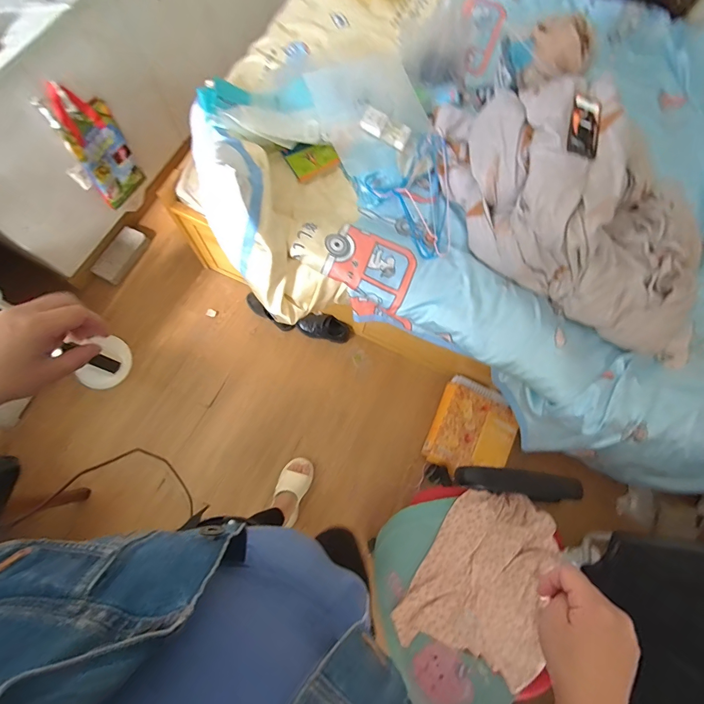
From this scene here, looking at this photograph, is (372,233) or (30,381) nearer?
(30,381)

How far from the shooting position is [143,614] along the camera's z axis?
20.2 centimetres

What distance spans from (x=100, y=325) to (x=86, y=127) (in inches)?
28.23

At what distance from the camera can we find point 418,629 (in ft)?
2.865

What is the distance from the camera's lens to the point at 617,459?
111.3 cm

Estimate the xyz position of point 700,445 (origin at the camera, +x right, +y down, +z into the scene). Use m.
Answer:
(0.966, 0.258, 1.023)

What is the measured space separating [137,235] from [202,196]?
63.9 cm

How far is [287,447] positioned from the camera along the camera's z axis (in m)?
1.410

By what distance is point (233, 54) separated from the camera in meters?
1.523

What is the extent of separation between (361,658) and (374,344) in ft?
4.238

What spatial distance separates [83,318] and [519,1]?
74.56 inches

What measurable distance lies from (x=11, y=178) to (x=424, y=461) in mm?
1622

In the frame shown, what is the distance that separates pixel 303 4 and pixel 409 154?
0.748m

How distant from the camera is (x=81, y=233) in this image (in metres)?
1.422

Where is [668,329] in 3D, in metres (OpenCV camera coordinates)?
(0.833, -0.060, 0.973)

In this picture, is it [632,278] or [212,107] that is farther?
[212,107]

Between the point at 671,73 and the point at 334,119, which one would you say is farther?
the point at 671,73

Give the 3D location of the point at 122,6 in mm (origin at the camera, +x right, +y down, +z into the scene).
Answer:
(-664, -1002, 1071)

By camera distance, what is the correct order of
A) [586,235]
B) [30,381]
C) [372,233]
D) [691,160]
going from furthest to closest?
1. [691,160]
2. [372,233]
3. [586,235]
4. [30,381]

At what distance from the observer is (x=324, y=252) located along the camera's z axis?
1004 millimetres

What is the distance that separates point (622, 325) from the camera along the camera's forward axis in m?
0.987

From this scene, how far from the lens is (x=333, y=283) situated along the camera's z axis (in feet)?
3.661

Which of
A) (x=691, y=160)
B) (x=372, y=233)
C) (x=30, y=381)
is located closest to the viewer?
(x=30, y=381)
